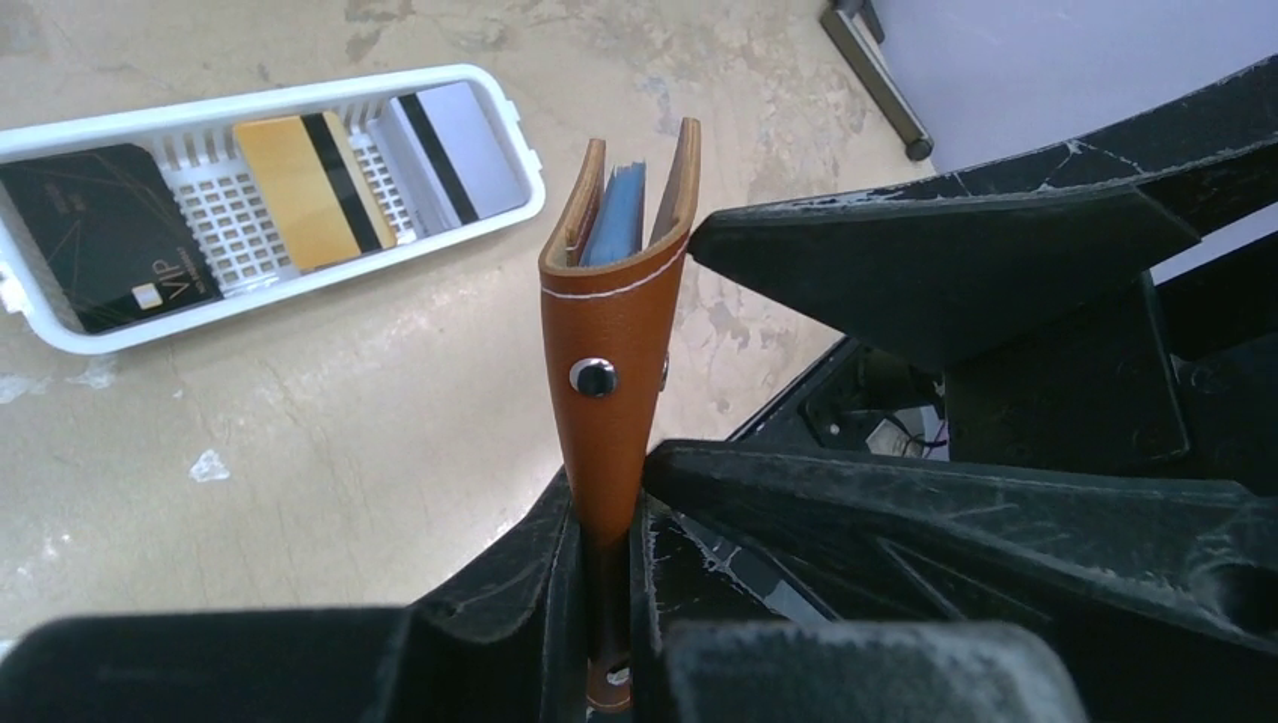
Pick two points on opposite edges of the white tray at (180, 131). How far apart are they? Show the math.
Actual size ≈ 11.2 cm
Opposite edges: (249, 94), (281, 298)
Size in the image = √((281 - 249)² + (298 - 94)²) = 206 px
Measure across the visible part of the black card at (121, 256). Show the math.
Actual size ≈ 8.5 cm
Opposite edges: (69, 153), (151, 316)
Size in the image = √((151 - 69)² + (316 - 153)²) = 182 px
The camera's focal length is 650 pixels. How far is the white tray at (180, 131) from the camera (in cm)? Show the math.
Depth = focal length × actual size / size in the image = 650 × 11.2 / 206 = 35.3 cm
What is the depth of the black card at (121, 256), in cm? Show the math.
Depth = focal length × actual size / size in the image = 650 × 8.5 / 182 = 30.4 cm
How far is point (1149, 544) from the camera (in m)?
0.08
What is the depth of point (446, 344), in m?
0.42
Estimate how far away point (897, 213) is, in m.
0.12
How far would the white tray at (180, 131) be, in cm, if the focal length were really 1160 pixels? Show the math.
Depth = focal length × actual size / size in the image = 1160 × 11.2 / 206 = 63.1 cm
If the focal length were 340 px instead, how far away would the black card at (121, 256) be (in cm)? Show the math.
Depth = focal length × actual size / size in the image = 340 × 8.5 / 182 = 15.9 cm
